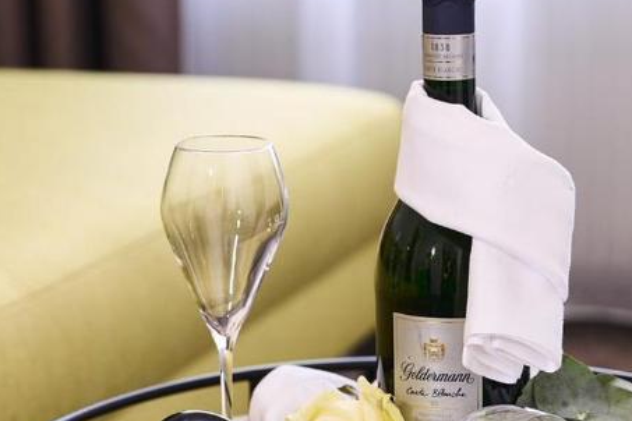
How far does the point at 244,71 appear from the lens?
10.2 ft

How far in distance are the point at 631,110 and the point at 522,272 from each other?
1975 millimetres

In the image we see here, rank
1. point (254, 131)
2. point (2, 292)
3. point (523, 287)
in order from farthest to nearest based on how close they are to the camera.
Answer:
point (254, 131) → point (2, 292) → point (523, 287)

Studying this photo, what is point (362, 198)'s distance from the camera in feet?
7.57

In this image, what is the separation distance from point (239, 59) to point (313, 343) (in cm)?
102

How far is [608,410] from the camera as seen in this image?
39.9 inches

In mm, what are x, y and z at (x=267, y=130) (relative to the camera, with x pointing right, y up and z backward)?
(-64, 104, -2184)

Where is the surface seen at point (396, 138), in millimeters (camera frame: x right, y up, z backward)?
(119, 106, -2493)

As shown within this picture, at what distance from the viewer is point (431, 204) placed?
3.23ft

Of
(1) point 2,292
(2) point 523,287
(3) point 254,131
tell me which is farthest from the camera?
(3) point 254,131

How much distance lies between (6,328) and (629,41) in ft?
5.35

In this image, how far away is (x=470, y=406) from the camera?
99 cm

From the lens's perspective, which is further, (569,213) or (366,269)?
(366,269)

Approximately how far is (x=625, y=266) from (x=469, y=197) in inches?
79.5

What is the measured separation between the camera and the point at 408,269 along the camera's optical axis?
1004mm

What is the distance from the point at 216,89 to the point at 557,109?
0.72m

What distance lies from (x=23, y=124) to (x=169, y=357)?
1.69 ft

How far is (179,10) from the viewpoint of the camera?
9.73 ft

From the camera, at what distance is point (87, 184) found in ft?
6.03

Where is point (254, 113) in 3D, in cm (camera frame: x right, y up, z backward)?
(-8, 13, -228)

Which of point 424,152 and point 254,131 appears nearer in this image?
point 424,152

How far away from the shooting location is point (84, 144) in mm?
2044

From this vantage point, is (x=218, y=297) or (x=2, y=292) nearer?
(x=218, y=297)
